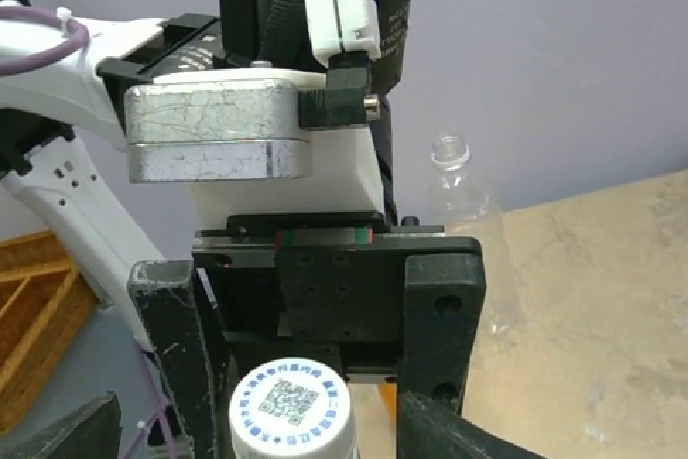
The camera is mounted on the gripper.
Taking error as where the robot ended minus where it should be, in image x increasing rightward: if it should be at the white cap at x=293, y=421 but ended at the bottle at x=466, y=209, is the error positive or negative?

Positive.

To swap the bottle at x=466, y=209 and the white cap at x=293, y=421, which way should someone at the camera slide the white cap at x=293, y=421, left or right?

Right.

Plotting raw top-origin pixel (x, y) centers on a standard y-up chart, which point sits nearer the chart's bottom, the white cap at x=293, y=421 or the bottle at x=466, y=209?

The bottle.

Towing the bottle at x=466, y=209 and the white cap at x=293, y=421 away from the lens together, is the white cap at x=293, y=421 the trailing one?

Yes.

